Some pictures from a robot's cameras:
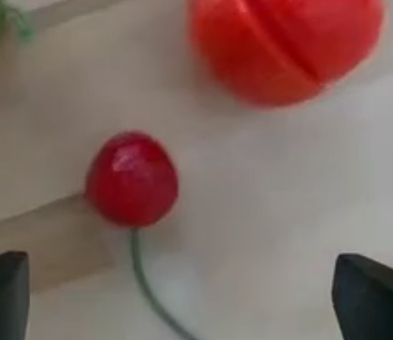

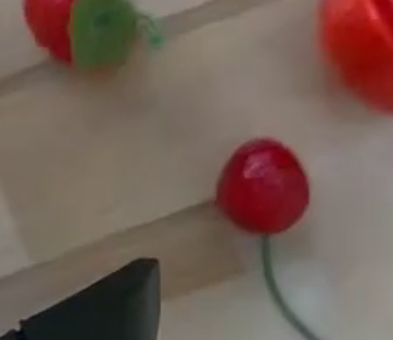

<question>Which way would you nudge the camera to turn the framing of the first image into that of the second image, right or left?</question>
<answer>left</answer>
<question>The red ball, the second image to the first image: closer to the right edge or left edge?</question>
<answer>left edge</answer>
